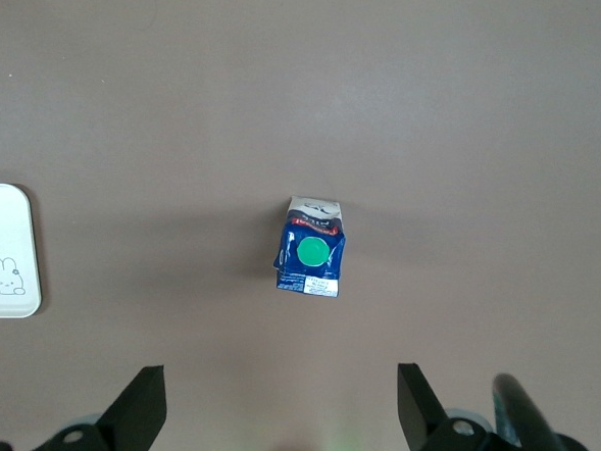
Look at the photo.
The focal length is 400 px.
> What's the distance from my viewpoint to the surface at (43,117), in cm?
approximately 60 centimetres
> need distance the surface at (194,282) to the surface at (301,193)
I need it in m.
approximately 0.23 metres
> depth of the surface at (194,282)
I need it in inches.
approximately 26 inches
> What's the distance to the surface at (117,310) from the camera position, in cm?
approximately 66 centimetres
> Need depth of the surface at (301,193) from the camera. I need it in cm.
approximately 62 centimetres
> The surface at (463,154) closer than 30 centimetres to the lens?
no
